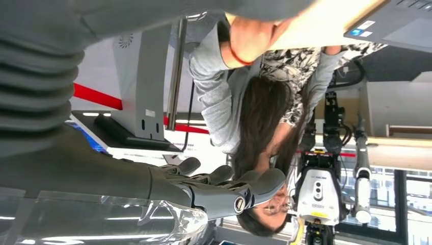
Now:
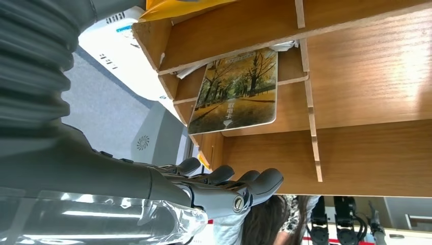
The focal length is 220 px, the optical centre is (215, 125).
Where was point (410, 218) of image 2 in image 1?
[390, 127]
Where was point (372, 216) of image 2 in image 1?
[358, 124]
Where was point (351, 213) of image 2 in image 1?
[339, 121]
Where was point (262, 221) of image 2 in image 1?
[264, 111]
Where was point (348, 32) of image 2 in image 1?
out of view
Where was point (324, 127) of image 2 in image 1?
out of view
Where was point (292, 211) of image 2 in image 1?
[295, 103]
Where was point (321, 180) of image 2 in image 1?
out of view
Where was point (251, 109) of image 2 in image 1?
out of view
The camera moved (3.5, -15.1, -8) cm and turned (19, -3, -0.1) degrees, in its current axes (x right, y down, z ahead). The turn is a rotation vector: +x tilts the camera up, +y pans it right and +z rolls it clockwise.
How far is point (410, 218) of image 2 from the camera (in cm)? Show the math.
Match in image 1: (390, 127)
Lens distortion: small
Without the rotation = (390, 127) rotated by (-19, 3, 0.1) degrees = (422, 205)
Shift in y = 205 - 218 = -13 px
Pixels from centre = 205 - 125 = 80 px
Depth = (focal length * move down - pixels from centre * move ahead) / shift = (220 * (-15.1) - 80 * (-8)) / (-13) = (-3322 - (-640)) / (-13) = -2682 / (-13) = 206.3 cm
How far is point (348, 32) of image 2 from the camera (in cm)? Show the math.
Match in image 1: out of view, so can't triangulate
Depth by eye: about 15.2 cm
